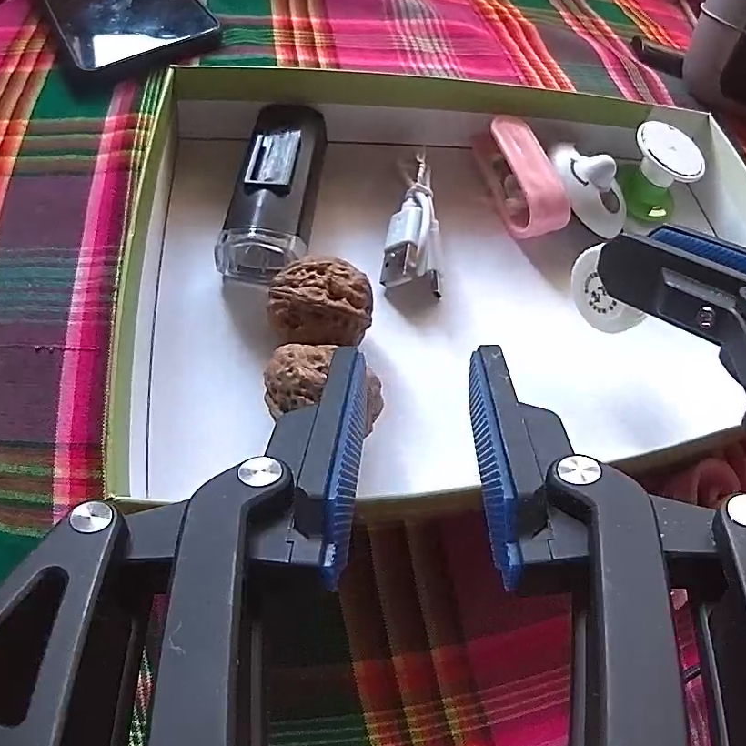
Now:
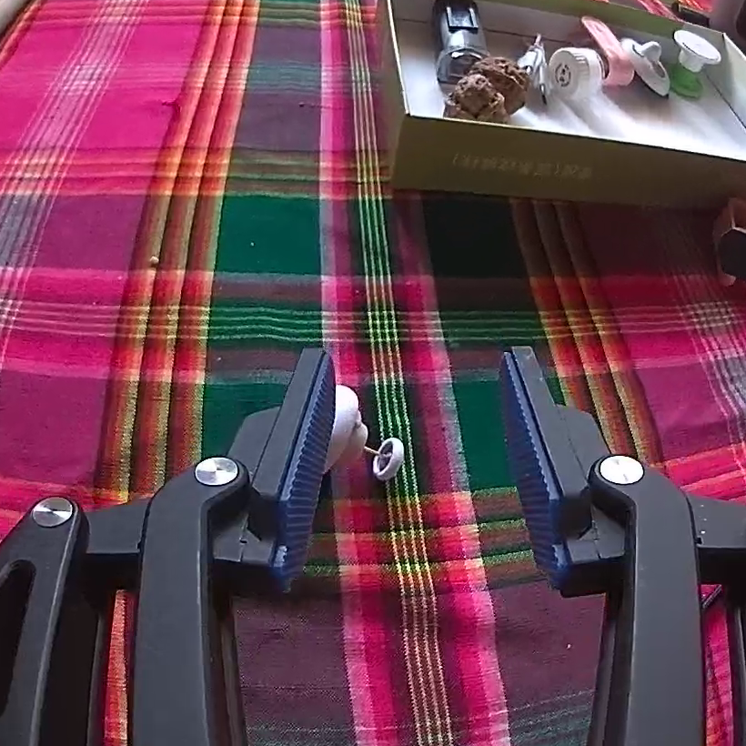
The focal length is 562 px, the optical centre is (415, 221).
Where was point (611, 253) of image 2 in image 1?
[492, 597]
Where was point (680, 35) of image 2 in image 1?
[647, 132]
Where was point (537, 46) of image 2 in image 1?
[418, 183]
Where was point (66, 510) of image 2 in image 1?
on the gripper
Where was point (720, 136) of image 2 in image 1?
hidden
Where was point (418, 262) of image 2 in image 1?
hidden
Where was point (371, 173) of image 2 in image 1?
hidden
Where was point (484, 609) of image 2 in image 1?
out of view
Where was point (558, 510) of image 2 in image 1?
on the gripper
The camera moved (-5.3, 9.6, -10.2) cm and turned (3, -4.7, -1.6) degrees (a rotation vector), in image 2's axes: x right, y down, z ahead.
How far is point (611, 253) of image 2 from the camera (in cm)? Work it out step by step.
Match in image 1: (492, 597)
Lens distortion: too large to triangulate
Estimated depth ≈ 22.1 cm
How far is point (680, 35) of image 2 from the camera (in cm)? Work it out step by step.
Match in image 1: (647, 132)
Lens distortion: too large to triangulate
Estimated depth ≈ 31.7 cm
